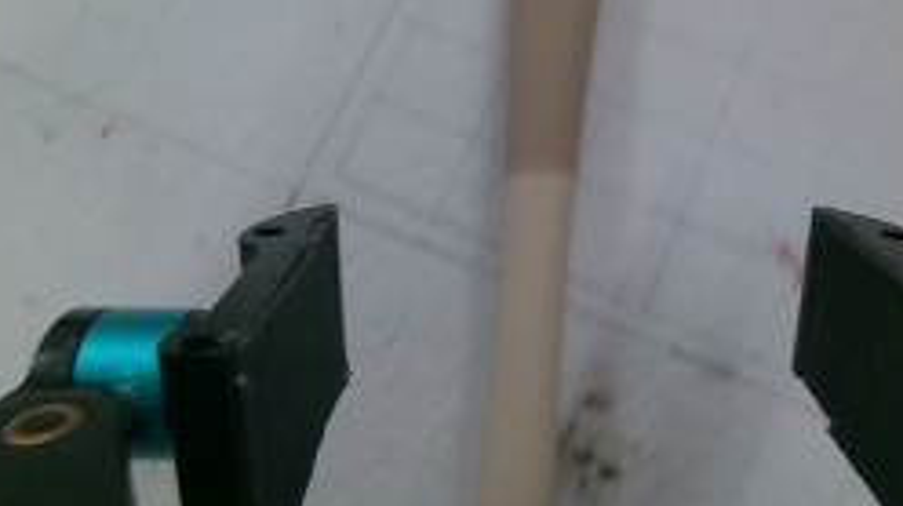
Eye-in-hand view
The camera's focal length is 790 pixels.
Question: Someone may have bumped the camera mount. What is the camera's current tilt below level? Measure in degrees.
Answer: 75

